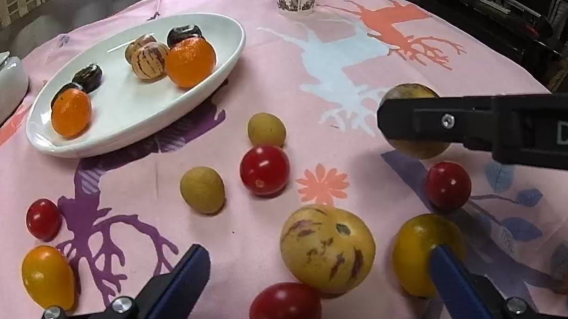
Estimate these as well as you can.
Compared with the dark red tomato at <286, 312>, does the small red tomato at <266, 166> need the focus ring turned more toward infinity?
yes

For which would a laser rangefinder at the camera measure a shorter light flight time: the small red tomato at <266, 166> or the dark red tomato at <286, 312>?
the dark red tomato

